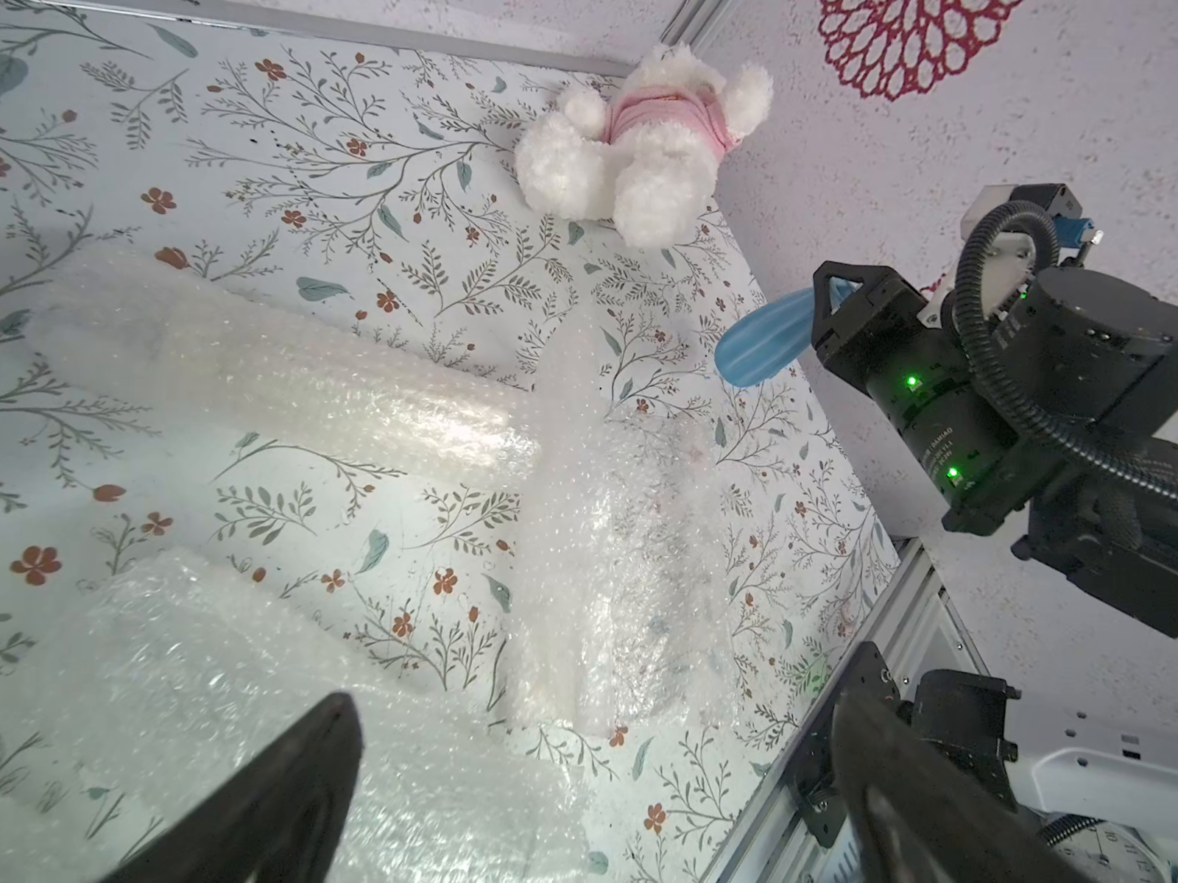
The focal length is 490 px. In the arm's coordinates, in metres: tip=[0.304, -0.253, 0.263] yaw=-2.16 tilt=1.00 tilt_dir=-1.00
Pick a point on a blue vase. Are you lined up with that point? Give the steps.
Blue vase: at (761, 349)
Spot straight below the gripper: (396, 687)
Gap right in the picture ≈ 0.240 m
Gap up in the picture ≈ 0.237 m
Picture right, in the arm's axes = (cos(yaw), sin(yaw)) = (cos(-2.16), sin(-2.16)) = (-0.556, -0.831)
Picture up, in the arm's axes = (-sin(yaw), cos(yaw)) = (0.831, -0.556)
Move = gap right · picture right + gap up · picture up = 0.240 · (-0.556, -0.831) + 0.237 · (0.831, -0.556) = (0.064, -0.331) m
New position = tip + move = (0.304, -0.253) + (0.064, -0.331) = (0.368, -0.584) m
Length of the move = √(0.064² + (-0.331)²) = 0.337 m
Lined up (within 0.02 m)? 0.337 ≥ 0.02, so no
